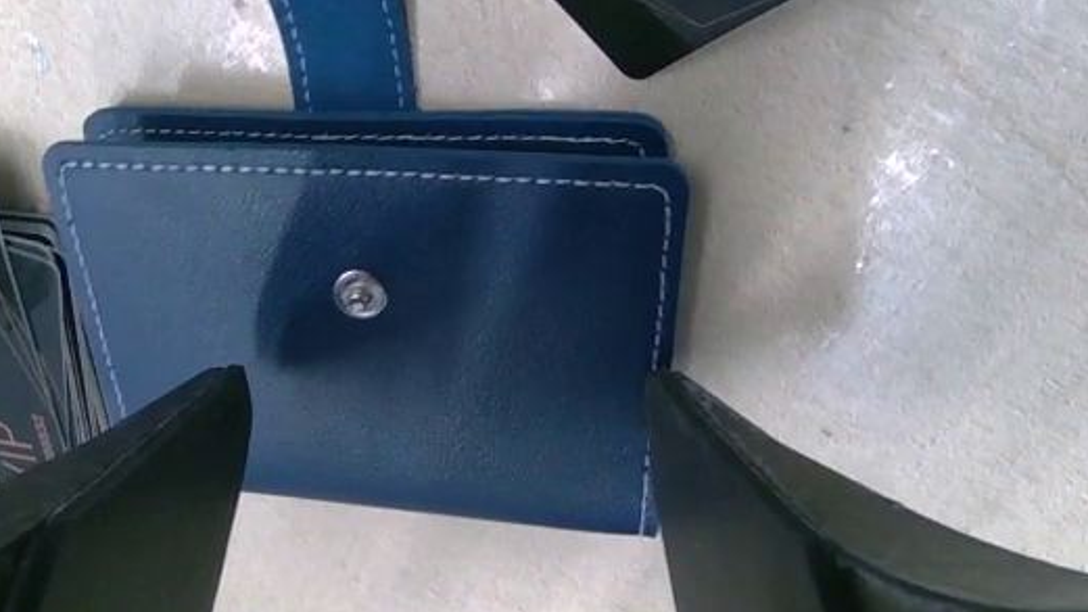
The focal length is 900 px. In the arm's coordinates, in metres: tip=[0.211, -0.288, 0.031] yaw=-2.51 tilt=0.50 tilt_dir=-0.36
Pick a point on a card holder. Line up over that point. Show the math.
Card holder: pixel (424, 276)
Where the gripper would land: (453, 369)
Offset right in the image ~ -0.004 m
Offset up in the image ~ 0.017 m
Image right, in the arm's axes = (cos(yaw), sin(yaw)) = (cos(-2.51), sin(-2.51)) = (-0.807, -0.590)
Image up, in the arm's axes = (-sin(yaw), cos(yaw)) = (0.590, -0.807)
Move = offset right * image right + offset up * image up = -0.004 * (-0.807, -0.590) + 0.017 * (0.590, -0.807) = (0.013, -0.011) m
Goal = tip + move = (0.211, -0.288) + (0.013, -0.011) = (0.224, -0.299) m
Distance to move = sqrt(0.013**2 + (-0.011)**2) = 0.017 m
Lined up before the move (within 0.02 m)? 0.017 < 0.02, so yes
